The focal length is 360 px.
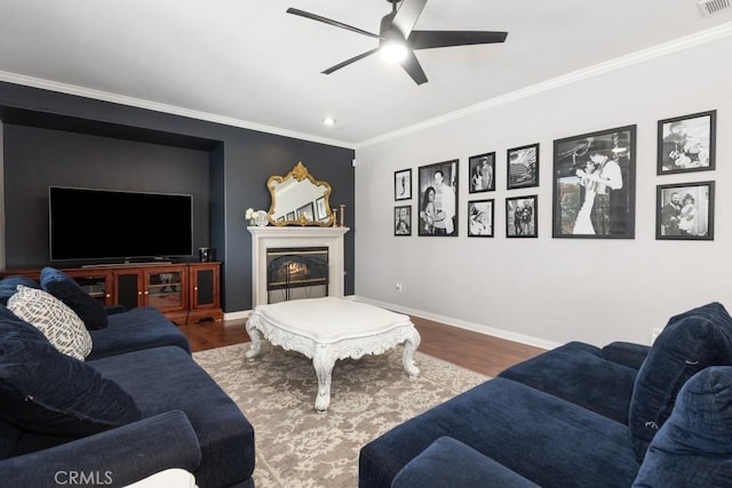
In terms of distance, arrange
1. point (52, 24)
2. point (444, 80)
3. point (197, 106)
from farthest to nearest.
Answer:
1. point (197, 106)
2. point (444, 80)
3. point (52, 24)

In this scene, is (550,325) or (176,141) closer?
(550,325)

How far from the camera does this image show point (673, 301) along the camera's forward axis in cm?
288

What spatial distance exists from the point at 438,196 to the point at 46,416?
4300 millimetres

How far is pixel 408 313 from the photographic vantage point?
17.0 ft

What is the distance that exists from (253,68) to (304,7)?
1.06 metres

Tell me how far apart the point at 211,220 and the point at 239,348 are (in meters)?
2.39

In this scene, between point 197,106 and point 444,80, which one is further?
point 197,106

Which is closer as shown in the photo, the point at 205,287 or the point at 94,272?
the point at 94,272

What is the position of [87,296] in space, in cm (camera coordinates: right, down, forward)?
(-196, 37, 253)

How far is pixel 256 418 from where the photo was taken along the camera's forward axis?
2.29 metres

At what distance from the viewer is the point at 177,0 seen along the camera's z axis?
2369 mm

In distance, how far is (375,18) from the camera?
259 cm

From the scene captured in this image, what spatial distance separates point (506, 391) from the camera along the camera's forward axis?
156cm

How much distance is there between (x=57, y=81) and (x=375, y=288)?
15.1 feet

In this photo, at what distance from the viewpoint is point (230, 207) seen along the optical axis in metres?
4.89

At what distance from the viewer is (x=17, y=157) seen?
4020 mm

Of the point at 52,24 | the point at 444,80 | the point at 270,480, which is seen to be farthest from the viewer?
the point at 444,80

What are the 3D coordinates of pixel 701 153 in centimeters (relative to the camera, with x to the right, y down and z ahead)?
(254, -68, 273)

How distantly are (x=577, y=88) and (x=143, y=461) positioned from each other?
4.14 metres

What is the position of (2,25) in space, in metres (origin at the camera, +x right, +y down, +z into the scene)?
(-2.68, -1.61, 2.66)

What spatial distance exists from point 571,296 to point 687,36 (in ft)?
7.46

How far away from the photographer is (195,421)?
4.50ft
